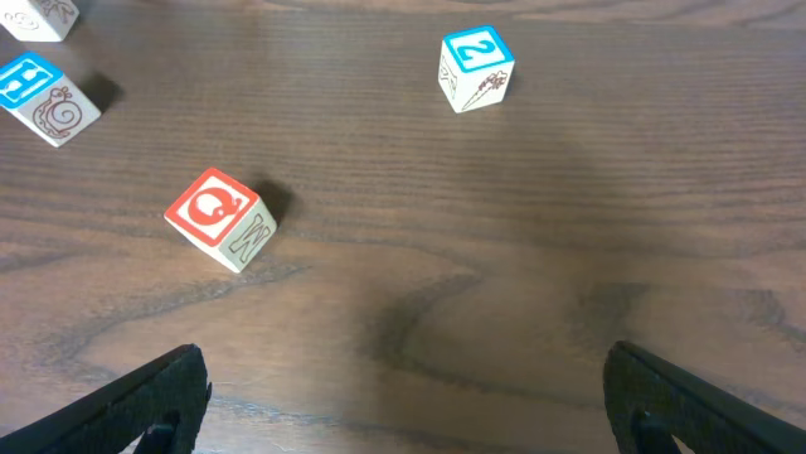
If the block at (476,61) drifted to the left in the image and the cube at (43,98) didn't move, would the two get closer horizontally?
Answer: Yes
Would a leftward swipe starting at the cube at (43,98), as seen by the camera, head toward the block at (476,61)?
Answer: No
